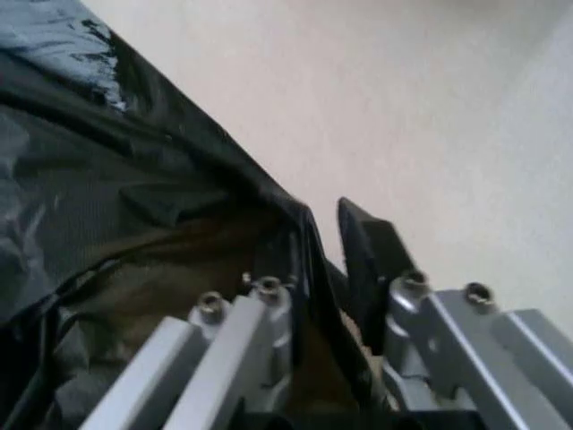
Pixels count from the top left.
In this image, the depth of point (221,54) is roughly 38.4 centimeters.
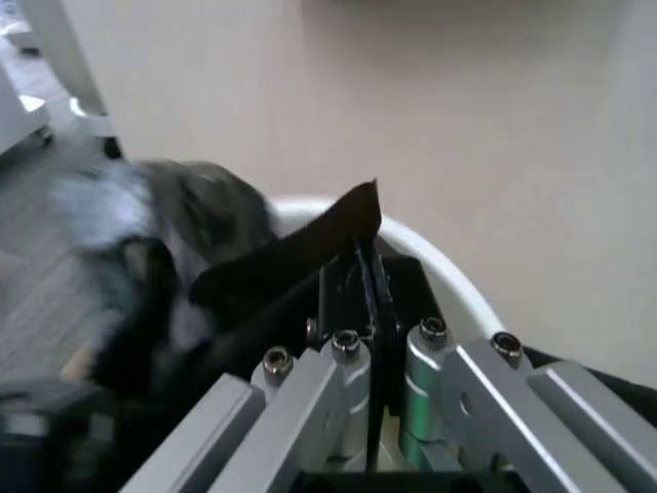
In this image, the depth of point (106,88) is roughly 55.7 centimeters.
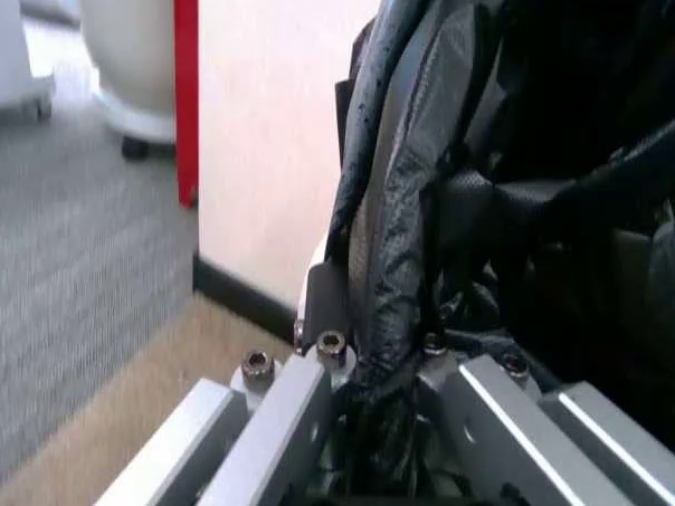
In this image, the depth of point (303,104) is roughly 44.2 centimeters.
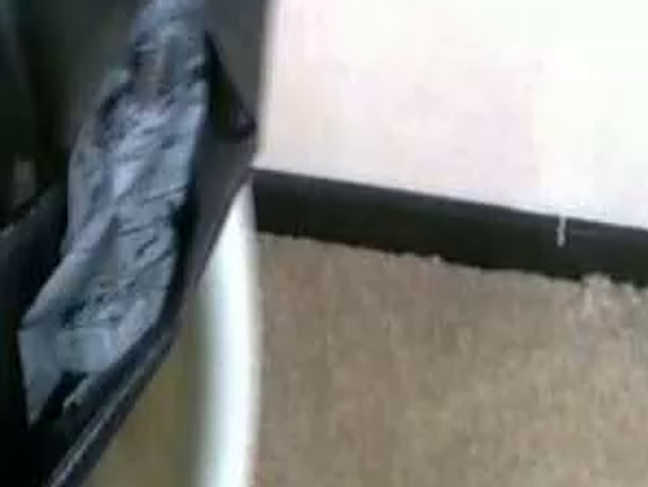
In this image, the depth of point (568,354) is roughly 55.6 centimeters.
